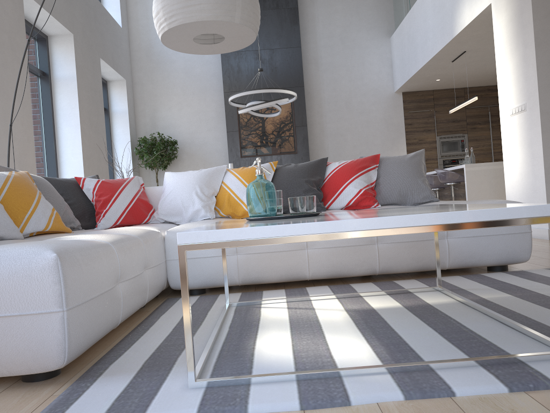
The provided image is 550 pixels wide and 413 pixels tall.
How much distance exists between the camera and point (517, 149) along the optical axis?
15.8 ft

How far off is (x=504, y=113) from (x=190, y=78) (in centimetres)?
596

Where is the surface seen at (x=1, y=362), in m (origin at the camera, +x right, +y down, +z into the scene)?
(-0.82, 0.47, 1.43)

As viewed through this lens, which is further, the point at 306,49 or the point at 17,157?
the point at 306,49

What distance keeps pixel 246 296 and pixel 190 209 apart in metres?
0.98

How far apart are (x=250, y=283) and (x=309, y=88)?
6.95 m

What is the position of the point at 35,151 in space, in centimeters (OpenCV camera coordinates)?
(-305, -69, 607)

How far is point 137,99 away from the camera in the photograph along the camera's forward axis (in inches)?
360

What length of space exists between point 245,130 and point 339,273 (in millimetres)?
6353

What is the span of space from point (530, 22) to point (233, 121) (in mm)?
5417

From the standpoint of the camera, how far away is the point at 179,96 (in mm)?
9145

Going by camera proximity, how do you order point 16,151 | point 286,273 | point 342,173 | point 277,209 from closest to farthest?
point 277,209 → point 286,273 → point 342,173 → point 16,151

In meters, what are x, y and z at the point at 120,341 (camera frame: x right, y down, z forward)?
(-0.62, 0.54, 1.90)

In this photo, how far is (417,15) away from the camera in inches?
295

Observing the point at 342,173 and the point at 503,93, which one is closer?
the point at 342,173

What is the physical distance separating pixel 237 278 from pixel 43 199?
115 centimetres

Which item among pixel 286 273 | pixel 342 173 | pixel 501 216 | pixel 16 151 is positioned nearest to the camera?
pixel 501 216

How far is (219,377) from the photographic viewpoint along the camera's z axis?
4.38ft

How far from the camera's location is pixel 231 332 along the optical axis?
189 cm

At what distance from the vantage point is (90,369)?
157 cm

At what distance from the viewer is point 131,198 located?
3.41 meters

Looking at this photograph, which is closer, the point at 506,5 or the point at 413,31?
the point at 506,5

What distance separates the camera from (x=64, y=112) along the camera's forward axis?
639 centimetres
